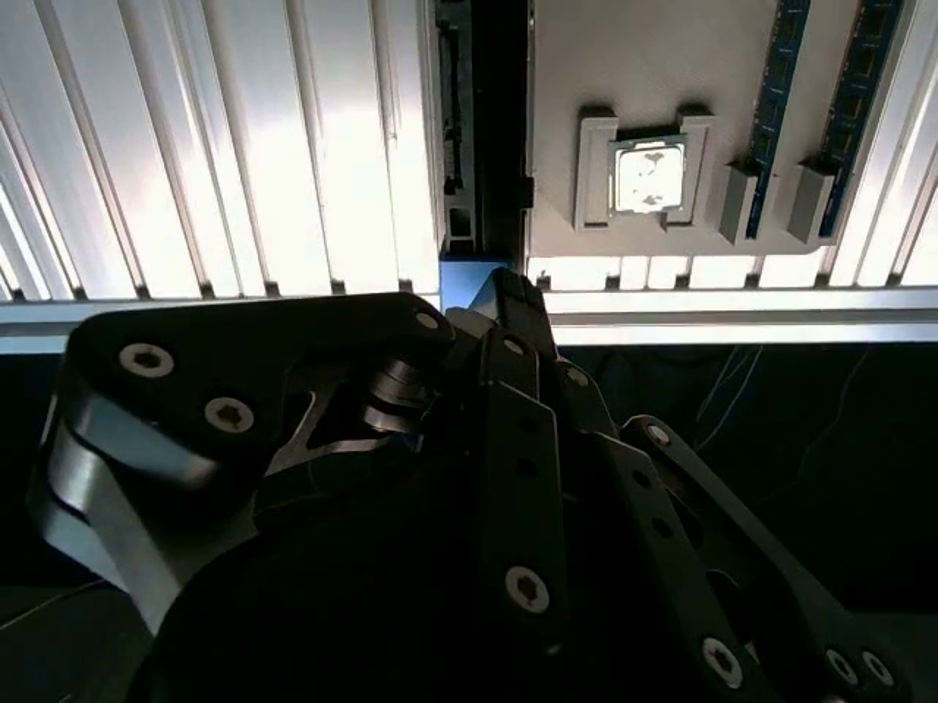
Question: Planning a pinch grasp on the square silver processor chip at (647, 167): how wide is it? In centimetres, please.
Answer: approx. 3.4 centimetres

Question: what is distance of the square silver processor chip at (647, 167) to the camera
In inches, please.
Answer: approx. 11.0 inches

